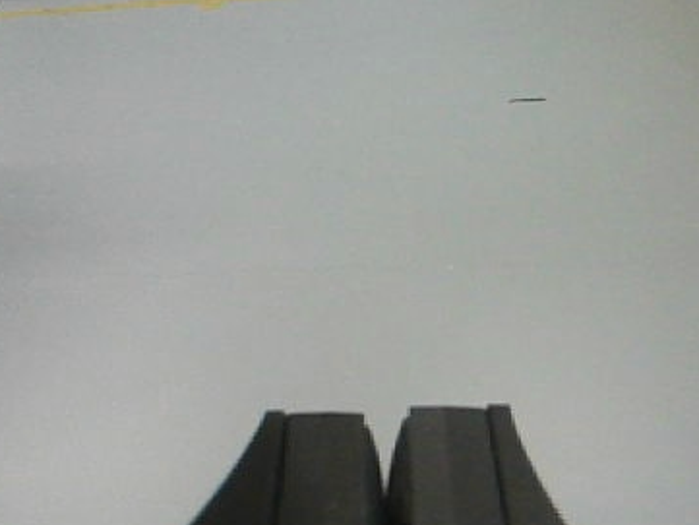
From this vantage point, how far off is point (444,80)? Tell me briefly. Estimated at 2.04 m.
From this vantage point, how far off is point (622,417)? Tell me briefly. Estimated at 1.24 m.
From this vantage point, how far off is point (577,479)? Tell me briefly. Estimated at 1.17 m.
From this vantage point, how far off is point (357,144)? Tell me briefly. Estimated at 1.86 m.
From this vantage point, how far off is point (8,351)? Tell me briefly. Estimated at 1.47 m.
From this vantage point, how far off is point (142,105)? Tell me briefly. Estimated at 2.08 m.
